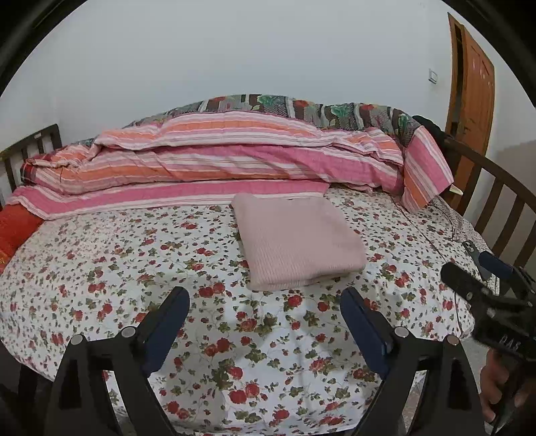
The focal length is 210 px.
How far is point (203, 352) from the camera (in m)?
0.23
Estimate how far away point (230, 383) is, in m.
0.21
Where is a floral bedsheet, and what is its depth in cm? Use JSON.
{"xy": [254, 362], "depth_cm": 23.2}
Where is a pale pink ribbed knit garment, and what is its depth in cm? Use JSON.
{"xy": [296, 242], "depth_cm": 34.0}
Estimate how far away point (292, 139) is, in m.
0.56
